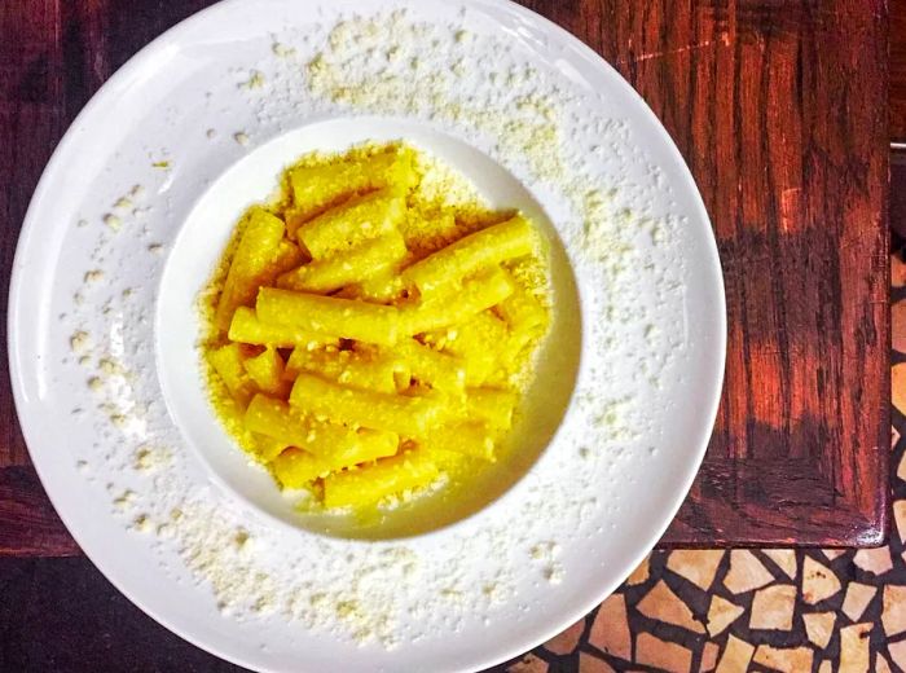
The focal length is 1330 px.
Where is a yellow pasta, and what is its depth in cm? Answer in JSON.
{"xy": [375, 329], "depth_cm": 48.1}
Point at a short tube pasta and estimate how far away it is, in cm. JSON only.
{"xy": [365, 407], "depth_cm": 47.8}
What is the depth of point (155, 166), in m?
0.48
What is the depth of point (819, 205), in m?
0.52
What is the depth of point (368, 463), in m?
0.49
